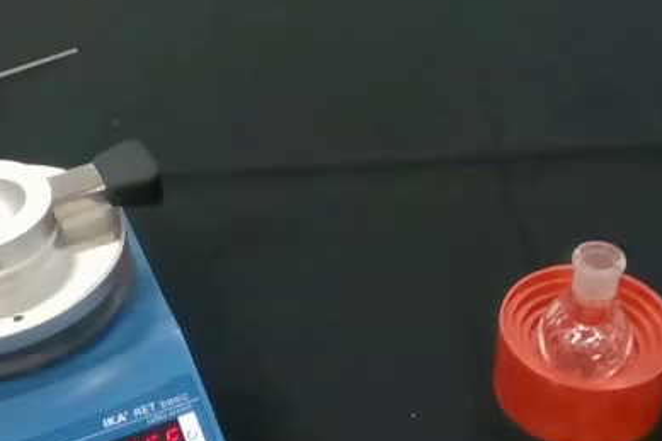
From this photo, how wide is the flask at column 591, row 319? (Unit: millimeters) 41 millimeters
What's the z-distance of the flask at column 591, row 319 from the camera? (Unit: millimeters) 550 millimeters
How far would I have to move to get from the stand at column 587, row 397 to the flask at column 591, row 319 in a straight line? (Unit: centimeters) 4.3 centimeters
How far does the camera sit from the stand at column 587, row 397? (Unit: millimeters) 531 millimeters
